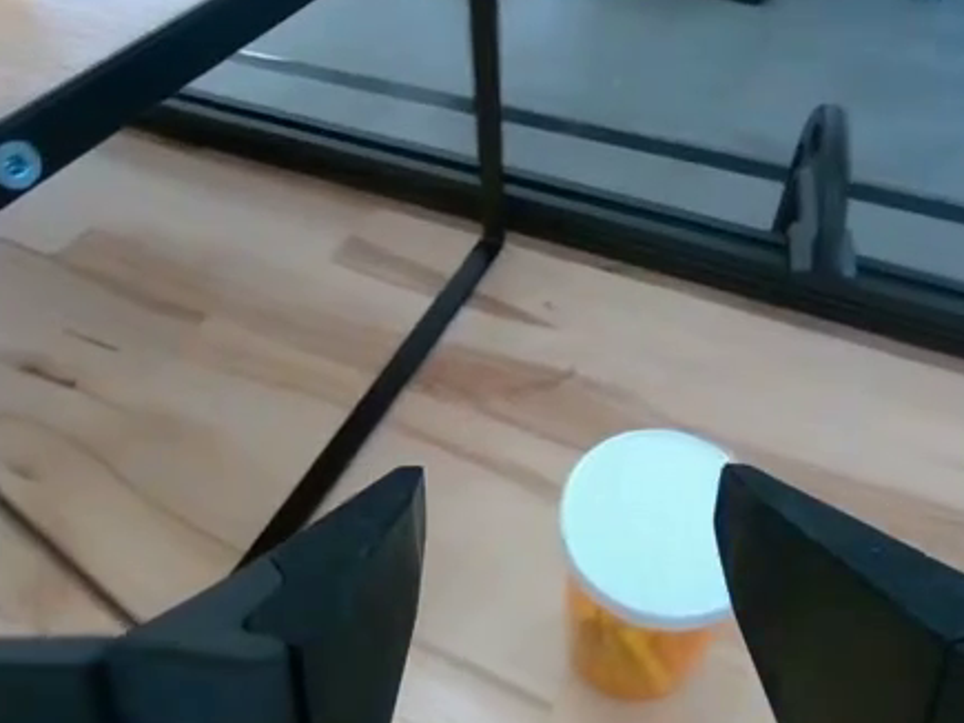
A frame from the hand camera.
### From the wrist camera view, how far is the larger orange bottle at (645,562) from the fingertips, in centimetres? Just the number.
5.0

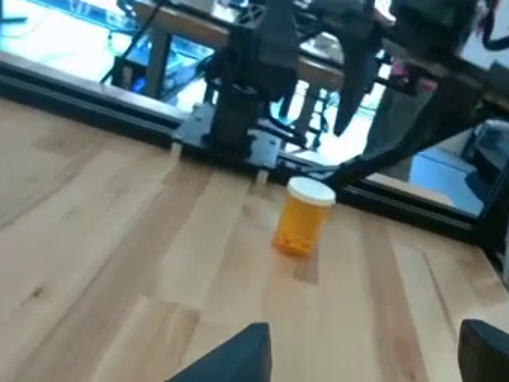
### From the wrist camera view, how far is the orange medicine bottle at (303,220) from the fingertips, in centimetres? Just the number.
34.5

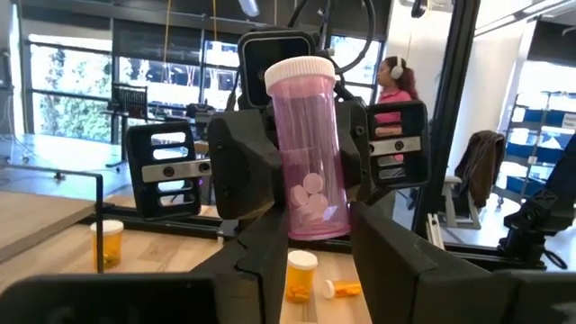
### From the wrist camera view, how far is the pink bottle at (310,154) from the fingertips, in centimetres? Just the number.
2.5

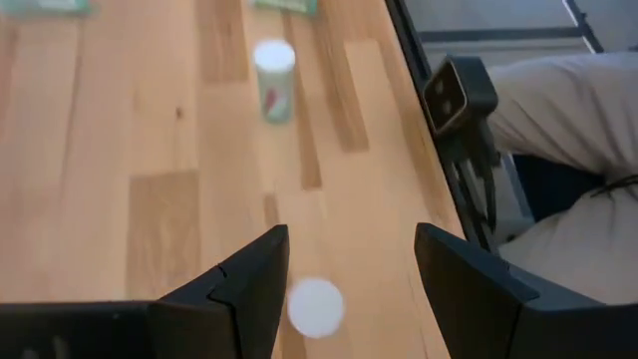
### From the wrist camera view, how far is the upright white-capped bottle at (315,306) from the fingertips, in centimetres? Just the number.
5.7

